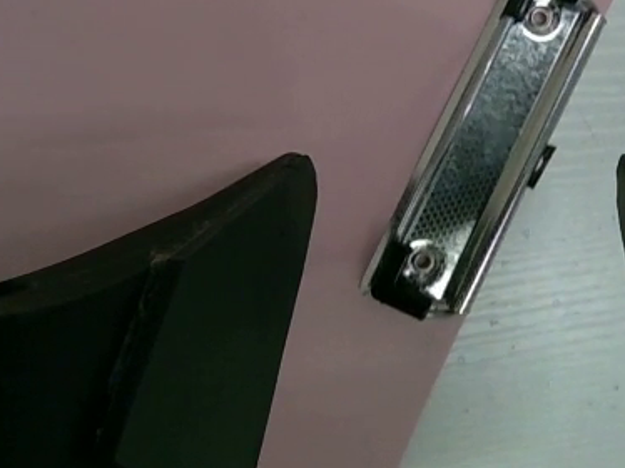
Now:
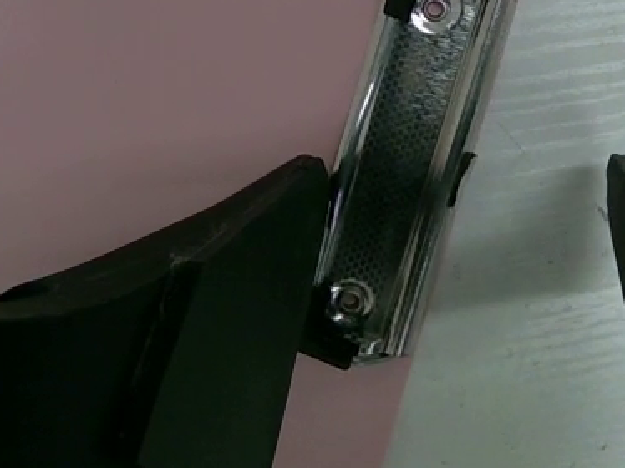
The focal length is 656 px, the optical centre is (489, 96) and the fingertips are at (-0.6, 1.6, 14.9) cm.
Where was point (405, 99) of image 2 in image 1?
[503, 89]
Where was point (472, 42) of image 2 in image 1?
[565, 52]
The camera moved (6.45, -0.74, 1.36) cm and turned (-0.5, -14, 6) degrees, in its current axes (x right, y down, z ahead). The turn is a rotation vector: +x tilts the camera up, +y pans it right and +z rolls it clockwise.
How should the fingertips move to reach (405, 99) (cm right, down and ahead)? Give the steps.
In image 1: (503, 89)
Lens distortion: small
With the camera's turn undone = (503, 89) rotated by (0.5, 14, -6) degrees = (666, 73)
Disparity in x = 666 - 405 = 261 px
Pixels from centre = 666 - 489 = 177 px
Depth = (focal length × move right - pixels from centre × move ahead) / disparity = (656 × 6.45 - 177 × 1.36) / 261 = (4231.2 - 240.72) / 261 = 3990.48 / 261 = 15.3 cm
Right of the camera = (x - centre x) × depth / focal length = (405 - 489) × 15.3 / 656 = -2.0 cm
Down from the camera = (y - centre y) × depth / focal length = (99 - 96) × 15.3 / 656 = 0.1 cm
From the fingertips = (right, down, depth) - fingertips = (-2.0, 0.1, 15.3) - (-0.6, 1.6, 14.9) = (-1.4, -1.5, 0.4) cm
Between the fingers? maybe
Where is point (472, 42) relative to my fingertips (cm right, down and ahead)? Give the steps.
In image 1: (565, 52)
Lens distortion: small
With the camera's turn undone = (565, 52) rotated by (0.5, 14, -6) degrees = (730, 26)
Disparity in x = 730 - 472 = 258 px
Pixels from centre = 730 - 489 = 241 px
Depth = (focal length × move right - pixels from centre × move ahead) / disparity = (656 × 6.45 - 241 × 1.36) / 258 = (4231.2 - 327.76) / 258 = 3903.44 / 258 = 15.1 cm
Right of the camera = (x - centre x) × depth / focal length = (472 - 489) × 15.1 / 656 = -0.4 cm
Down from the camera = (y - centre y) × depth / focal length = (42 - 96) × 15.1 / 656 = -1.2 cm
From the fingertips = (right, down, depth) - fingertips = (-0.4, -1.2, 15.1) - (-0.6, 1.6, 14.9) = (0.2, -2.8, 0.2) cm
Between the fingers? no
